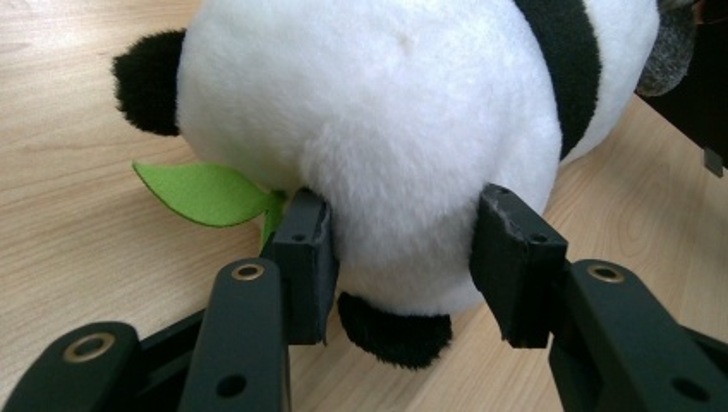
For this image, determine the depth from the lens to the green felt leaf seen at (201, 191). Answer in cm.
9.6 cm
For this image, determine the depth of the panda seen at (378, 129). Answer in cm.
7.9 cm
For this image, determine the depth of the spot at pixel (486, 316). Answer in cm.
18.3 cm
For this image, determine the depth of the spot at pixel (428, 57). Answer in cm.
8.3 cm
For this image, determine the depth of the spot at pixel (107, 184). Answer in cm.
14.9 cm
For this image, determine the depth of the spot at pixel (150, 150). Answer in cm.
16.4 cm
